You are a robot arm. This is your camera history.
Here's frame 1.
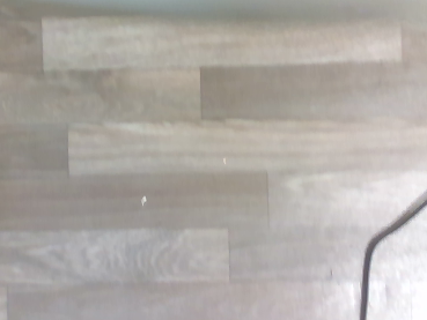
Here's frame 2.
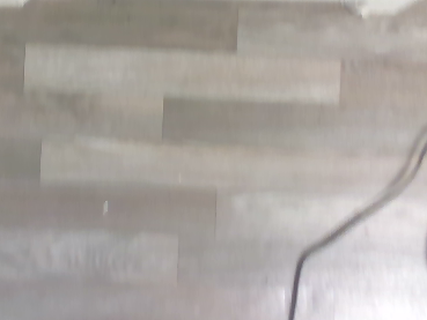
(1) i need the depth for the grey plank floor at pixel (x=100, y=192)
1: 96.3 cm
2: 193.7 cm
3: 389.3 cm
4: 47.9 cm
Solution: 1
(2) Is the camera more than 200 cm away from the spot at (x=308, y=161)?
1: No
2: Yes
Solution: 1
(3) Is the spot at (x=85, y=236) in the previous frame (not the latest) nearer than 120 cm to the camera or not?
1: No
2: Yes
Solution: 2
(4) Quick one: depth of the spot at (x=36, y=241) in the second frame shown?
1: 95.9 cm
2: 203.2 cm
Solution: 1
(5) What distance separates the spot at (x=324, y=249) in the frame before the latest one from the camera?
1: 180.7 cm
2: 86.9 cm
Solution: 2
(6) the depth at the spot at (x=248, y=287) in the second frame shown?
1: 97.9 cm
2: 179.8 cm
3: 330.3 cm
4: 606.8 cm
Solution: 1
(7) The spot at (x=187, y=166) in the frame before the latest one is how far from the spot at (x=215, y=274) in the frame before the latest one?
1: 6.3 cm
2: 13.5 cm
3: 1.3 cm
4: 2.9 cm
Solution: 2
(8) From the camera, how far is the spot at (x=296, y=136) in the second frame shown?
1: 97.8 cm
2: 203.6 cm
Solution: 1
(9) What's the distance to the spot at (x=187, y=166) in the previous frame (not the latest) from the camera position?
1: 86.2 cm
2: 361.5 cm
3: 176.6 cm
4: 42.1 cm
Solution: 1
